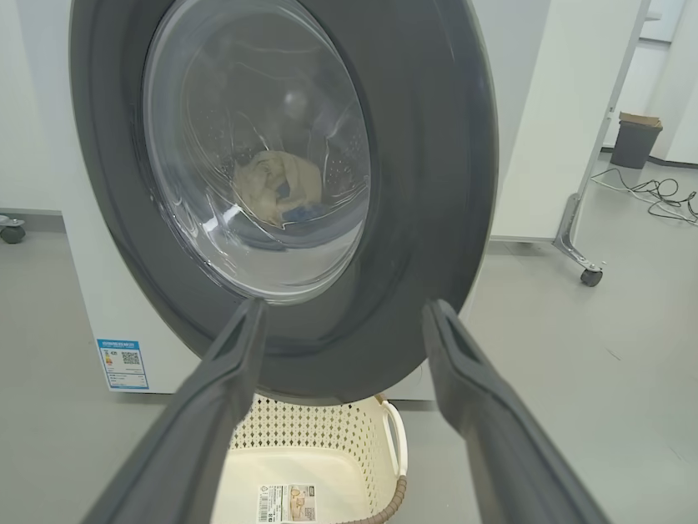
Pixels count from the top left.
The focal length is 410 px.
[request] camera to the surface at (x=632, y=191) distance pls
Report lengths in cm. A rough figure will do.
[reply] Estimated at 230 centimetres.
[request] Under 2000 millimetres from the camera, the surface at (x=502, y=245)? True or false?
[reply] True.
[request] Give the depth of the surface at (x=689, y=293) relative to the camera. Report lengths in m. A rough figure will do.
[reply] Somewhere near 1.23 metres.
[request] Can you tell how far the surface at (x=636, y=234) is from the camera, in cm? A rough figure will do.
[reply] Maybe 166 centimetres.
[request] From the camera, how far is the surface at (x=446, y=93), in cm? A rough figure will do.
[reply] The surface at (x=446, y=93) sits about 21 centimetres away.
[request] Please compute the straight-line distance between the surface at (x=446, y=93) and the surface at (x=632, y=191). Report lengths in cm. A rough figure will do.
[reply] I get 263 centimetres.
